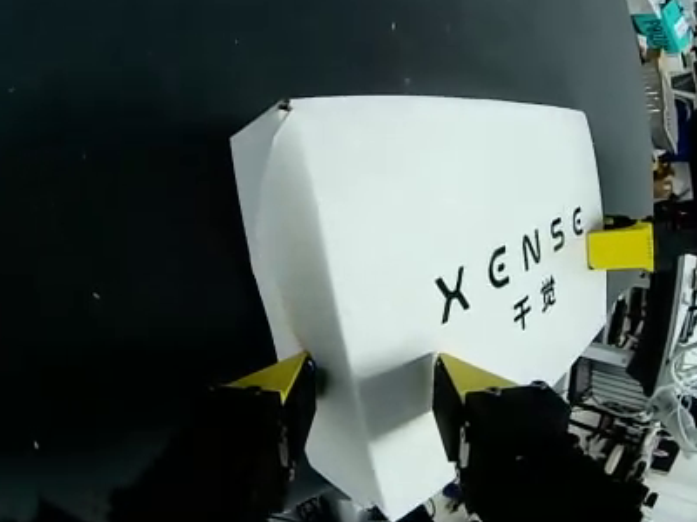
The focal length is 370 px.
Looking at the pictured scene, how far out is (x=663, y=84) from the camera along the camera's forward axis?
731 mm

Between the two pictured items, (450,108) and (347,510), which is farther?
(347,510)

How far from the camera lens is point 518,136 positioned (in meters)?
0.135

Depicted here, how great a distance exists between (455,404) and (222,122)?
0.364 ft

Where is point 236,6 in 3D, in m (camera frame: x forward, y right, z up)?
(0.105, -0.043, 0.091)

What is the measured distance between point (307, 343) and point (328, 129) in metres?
0.062

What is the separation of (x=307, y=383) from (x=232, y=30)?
0.120 m

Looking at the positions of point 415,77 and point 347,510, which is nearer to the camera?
point 415,77

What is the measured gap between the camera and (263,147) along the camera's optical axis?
3.75 inches

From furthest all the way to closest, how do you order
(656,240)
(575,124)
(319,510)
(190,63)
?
1. (319,510)
2. (575,124)
3. (656,240)
4. (190,63)

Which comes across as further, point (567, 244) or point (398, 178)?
point (567, 244)

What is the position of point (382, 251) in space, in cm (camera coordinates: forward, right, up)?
(10.2, 0.9, 0.3)

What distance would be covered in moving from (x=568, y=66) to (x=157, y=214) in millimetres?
316

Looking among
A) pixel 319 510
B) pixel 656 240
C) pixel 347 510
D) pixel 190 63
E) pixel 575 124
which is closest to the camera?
pixel 190 63

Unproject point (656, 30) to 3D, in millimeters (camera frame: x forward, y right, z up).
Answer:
(856, 1225, 898)

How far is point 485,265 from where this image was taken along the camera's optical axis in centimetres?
12.6

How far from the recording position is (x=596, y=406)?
1.530 m

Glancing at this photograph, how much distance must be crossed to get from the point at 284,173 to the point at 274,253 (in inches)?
1.04

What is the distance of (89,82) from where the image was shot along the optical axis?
8.5 cm

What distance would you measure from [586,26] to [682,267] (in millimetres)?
1098

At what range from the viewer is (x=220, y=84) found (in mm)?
109

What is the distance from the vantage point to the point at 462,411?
8.0 centimetres

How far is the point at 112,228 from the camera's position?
9.8 cm
